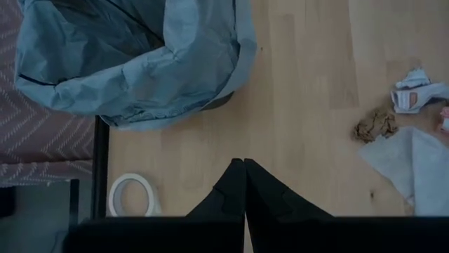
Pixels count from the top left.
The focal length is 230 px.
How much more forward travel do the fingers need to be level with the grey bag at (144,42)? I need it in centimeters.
29.4
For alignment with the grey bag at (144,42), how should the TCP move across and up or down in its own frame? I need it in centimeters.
14.4 left and 6.1 up
